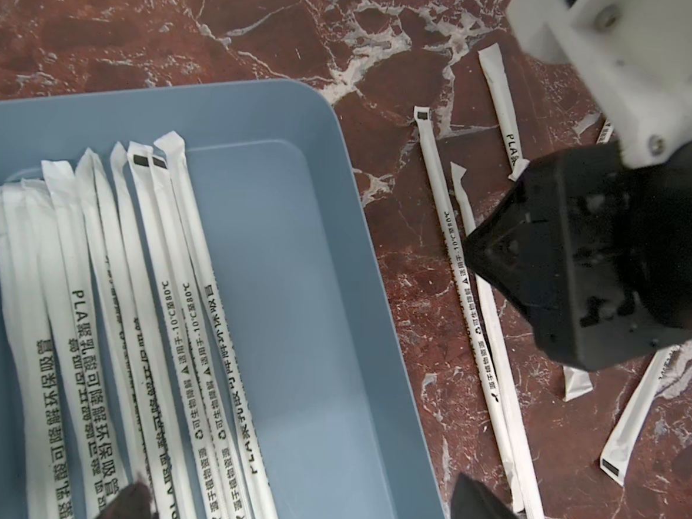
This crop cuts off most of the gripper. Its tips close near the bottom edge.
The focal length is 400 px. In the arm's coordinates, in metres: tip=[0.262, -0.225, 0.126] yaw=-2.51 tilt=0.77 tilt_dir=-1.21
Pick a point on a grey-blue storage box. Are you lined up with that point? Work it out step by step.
Grey-blue storage box: at (321, 365)
Going straight down, the gripper lands at: (250, 443)
Offset right in the picture ≈ 0.038 m
Offset up in the picture ≈ 0.034 m
Picture right, in the arm's axes = (cos(yaw), sin(yaw)) = (cos(-2.51), sin(-2.51)) = (-0.807, -0.590)
Picture up, in the arm's axes = (-sin(yaw), cos(yaw)) = (0.590, -0.807)
Move = offset right × picture right + offset up × picture up = 0.038 × (-0.807, -0.590) + 0.034 × (0.590, -0.807) = (-0.011, -0.050) m
Target = tip + move = (0.262, -0.225) + (-0.011, -0.050) = (0.251, -0.275) m
Distance to move = √((-0.011)² + (-0.050)²) = 0.051 m
Lined up (within 0.02 m)? 0.051 ≥ 0.02, so no
